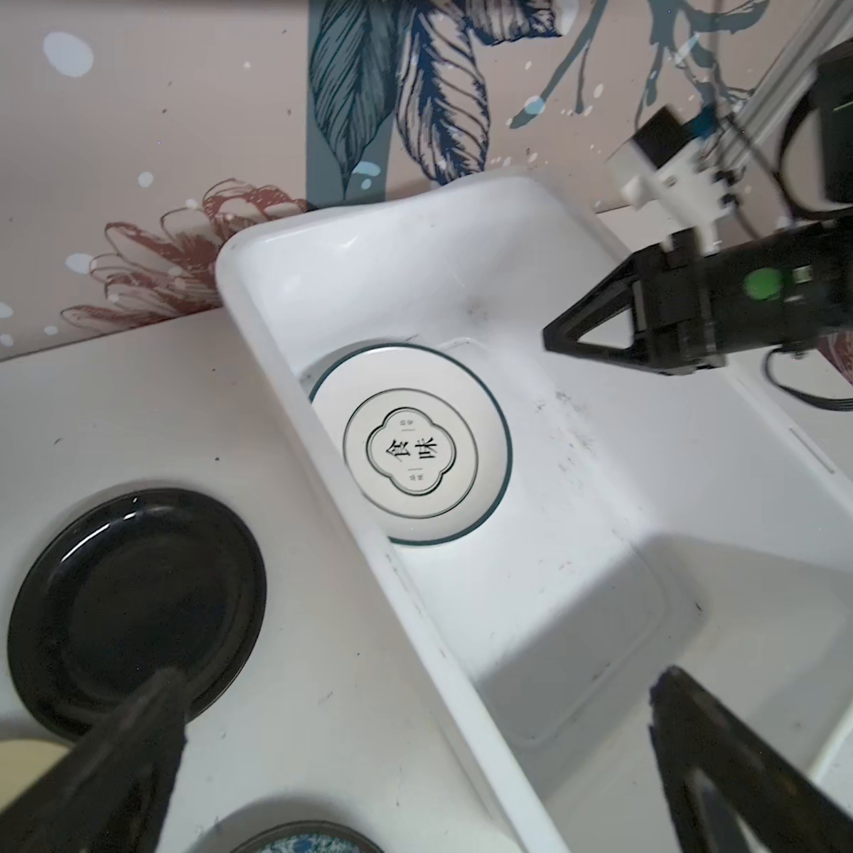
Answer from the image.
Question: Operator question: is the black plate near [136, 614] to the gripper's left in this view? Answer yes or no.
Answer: Yes

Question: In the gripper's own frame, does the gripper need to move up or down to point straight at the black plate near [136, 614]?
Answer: Move down.

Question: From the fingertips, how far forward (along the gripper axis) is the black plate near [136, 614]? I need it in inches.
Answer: Roughly 6.8 in ahead of the tips.

